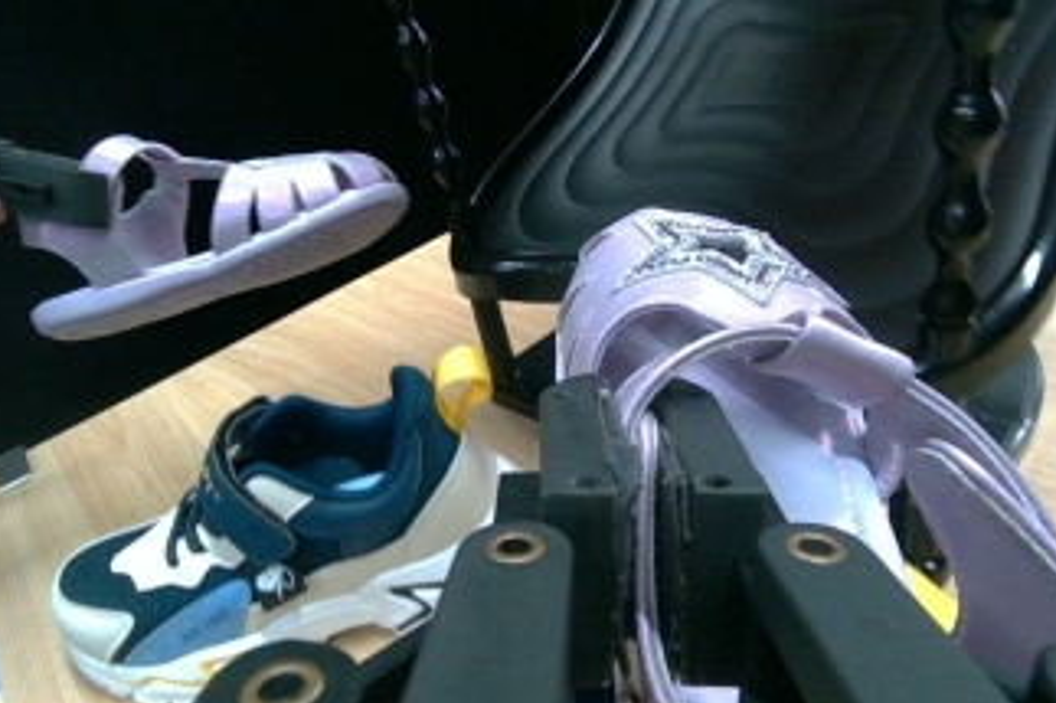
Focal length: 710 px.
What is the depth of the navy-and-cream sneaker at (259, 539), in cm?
30.0
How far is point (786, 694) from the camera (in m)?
0.067
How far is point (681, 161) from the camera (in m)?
0.341
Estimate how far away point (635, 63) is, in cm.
39.8
